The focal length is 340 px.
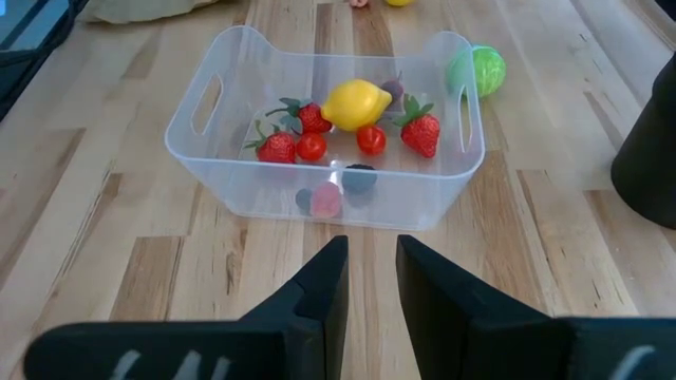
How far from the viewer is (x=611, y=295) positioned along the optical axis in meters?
0.23

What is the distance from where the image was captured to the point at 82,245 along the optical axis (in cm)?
26.4

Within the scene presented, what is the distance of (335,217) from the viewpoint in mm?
262

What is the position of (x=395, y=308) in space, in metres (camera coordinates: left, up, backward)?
(-0.034, -0.079, -0.233)

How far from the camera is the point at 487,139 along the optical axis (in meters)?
0.31

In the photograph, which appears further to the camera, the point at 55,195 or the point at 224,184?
the point at 55,195

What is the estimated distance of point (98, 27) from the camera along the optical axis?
42.3 centimetres

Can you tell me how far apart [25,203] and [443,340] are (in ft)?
1.18

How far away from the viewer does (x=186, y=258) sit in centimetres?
25.6

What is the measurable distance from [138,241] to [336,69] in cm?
22.5

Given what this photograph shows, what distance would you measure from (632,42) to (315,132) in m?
0.37

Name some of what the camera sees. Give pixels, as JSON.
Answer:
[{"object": "clear tupperware", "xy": [329, 138]}]

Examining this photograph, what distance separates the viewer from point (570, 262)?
24.6cm

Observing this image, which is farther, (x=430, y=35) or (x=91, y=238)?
(x=430, y=35)

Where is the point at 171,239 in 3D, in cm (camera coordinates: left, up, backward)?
(13.4, -3.7, -26.5)

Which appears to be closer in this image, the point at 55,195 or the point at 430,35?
the point at 55,195

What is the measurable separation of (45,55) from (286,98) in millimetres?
304

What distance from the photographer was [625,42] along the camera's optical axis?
1.243 ft
